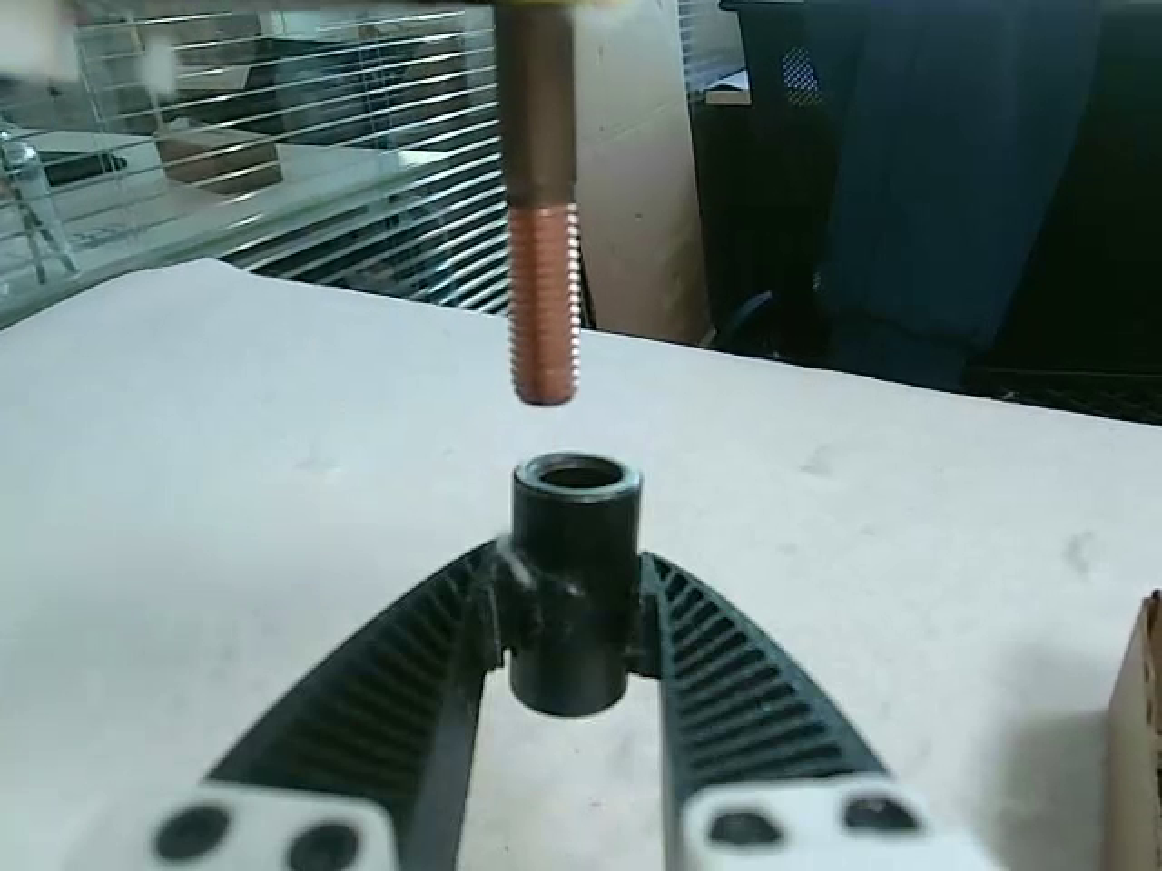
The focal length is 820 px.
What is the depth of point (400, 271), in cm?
94.2
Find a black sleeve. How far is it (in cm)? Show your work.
Pixel: (576, 577)
Endpoints: (565, 715), (570, 452)
Size in the image = sqrt((570 - 565)^2 + (715 - 452)^2) = 263 px
Physical size: about 4.3 cm
Depth = focal length * physical size / size in the image = 820 * 4.3 / 263 = 13.4 cm
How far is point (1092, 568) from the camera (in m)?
0.30
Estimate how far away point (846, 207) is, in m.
0.45
